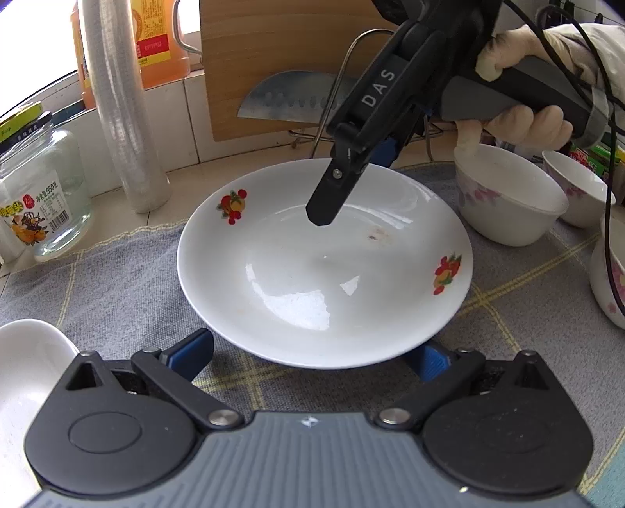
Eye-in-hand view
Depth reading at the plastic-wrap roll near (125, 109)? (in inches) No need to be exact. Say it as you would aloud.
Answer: seven inches
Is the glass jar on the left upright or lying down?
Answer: tilted but upright
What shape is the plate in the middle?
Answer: The plate is round with a smooth rim.
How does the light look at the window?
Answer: The window at the top left is very bright and washed out.
